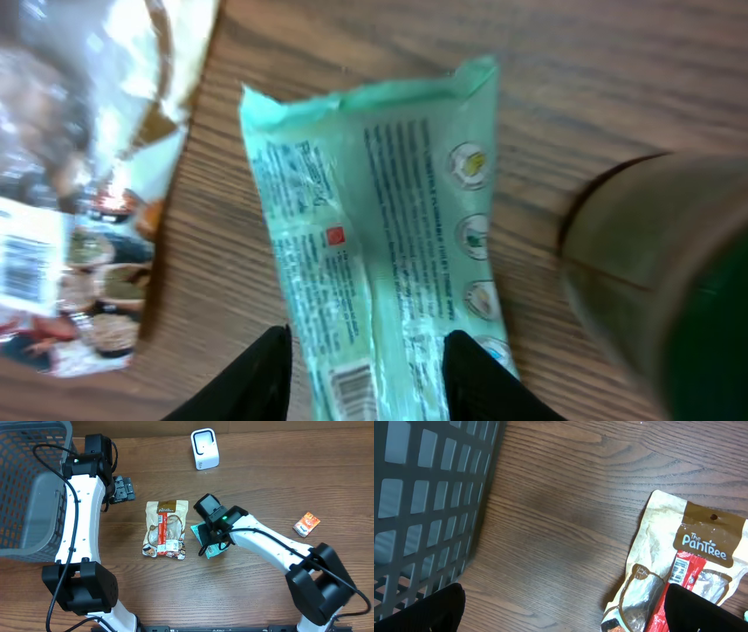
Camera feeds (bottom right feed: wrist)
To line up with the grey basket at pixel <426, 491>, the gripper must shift left.
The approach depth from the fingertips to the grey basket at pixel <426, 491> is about 2.8 inches.
